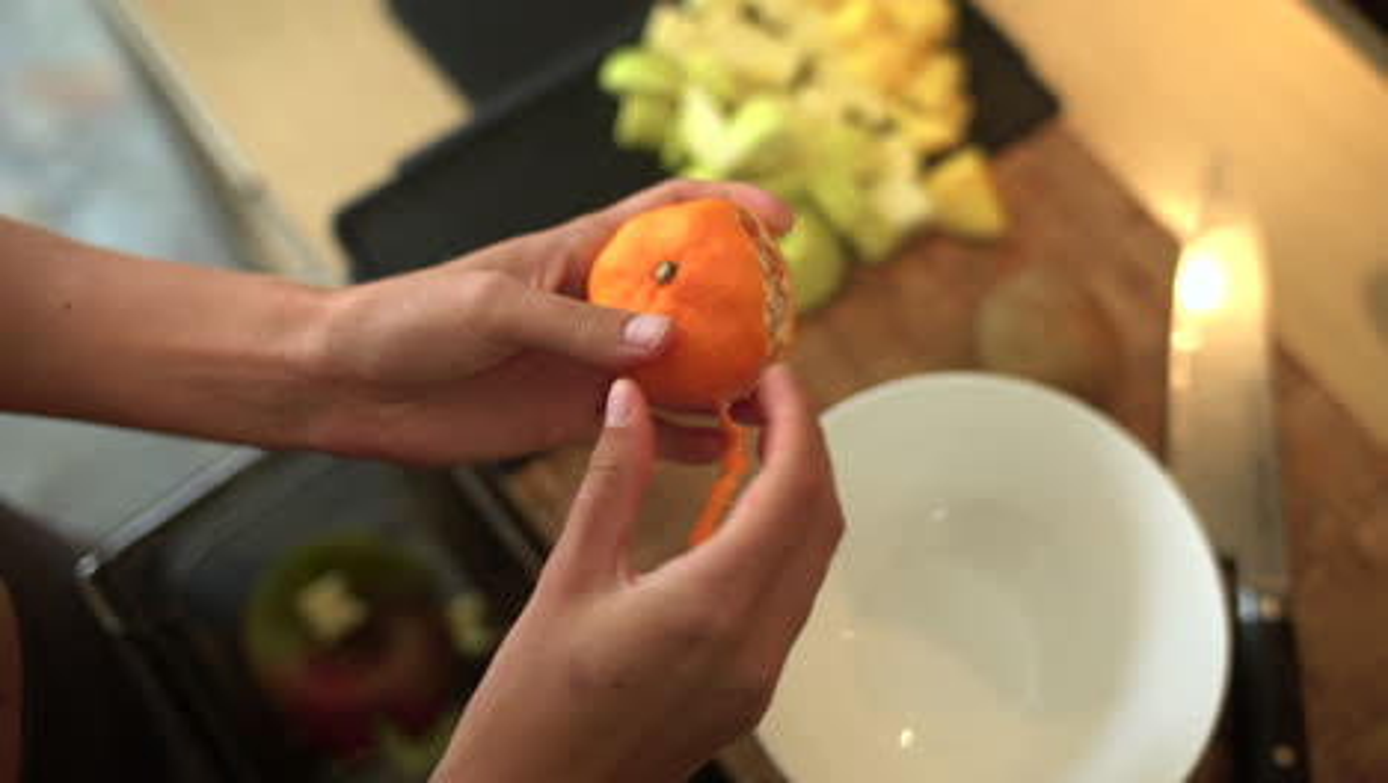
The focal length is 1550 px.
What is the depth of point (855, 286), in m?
0.64
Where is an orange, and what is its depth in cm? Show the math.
Position in the image: (701, 312)
Endpoints: (683, 203), (713, 529)
Size in the image = √((713 − 683)² + (529 − 203)²) = 327 px
Real size ≈ 9.5 cm
Distance = focal length × real size / size in the image = 1550 × 9.5 / 327 = 45.0 cm
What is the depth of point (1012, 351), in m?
0.59
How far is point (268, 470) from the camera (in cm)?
61.2
